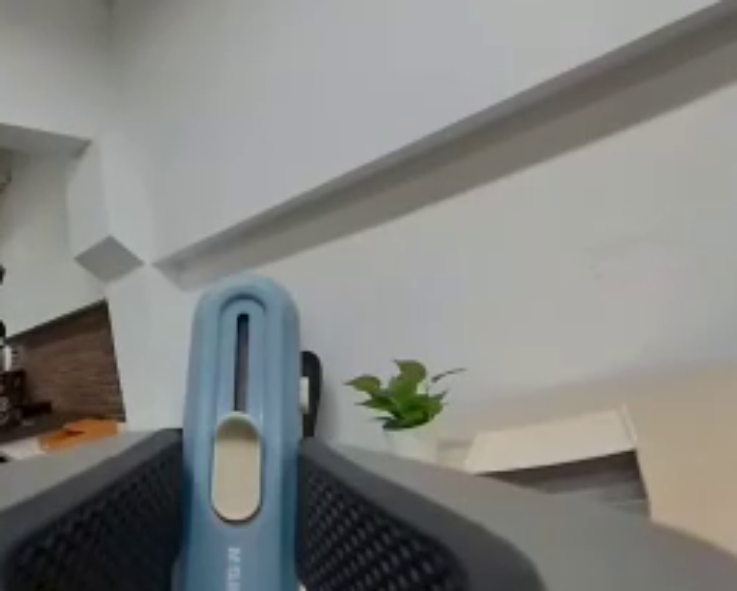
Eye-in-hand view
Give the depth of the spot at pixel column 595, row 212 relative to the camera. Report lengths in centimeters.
113.1 cm.

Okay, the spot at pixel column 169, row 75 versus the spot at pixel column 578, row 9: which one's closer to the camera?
The spot at pixel column 578, row 9.

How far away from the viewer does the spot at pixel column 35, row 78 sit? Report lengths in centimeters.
137.4 cm.

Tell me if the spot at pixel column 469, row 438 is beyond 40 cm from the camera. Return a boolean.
True

